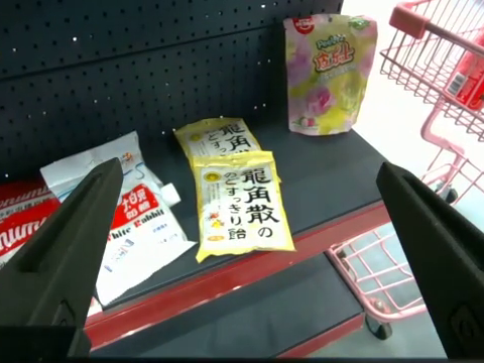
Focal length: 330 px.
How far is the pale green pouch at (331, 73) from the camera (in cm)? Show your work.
True span ≈ 16.0 cm
Endpoints: (286, 76), (370, 72)
Span in the image = √((370 - 286)² + (76 - 72)²) = 84 px
Depth = focal length × true span / span in the image = 330 × 16.0 / 84 = 62.9 cm
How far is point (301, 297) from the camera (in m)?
0.850
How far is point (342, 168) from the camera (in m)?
0.581
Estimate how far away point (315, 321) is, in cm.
81.4
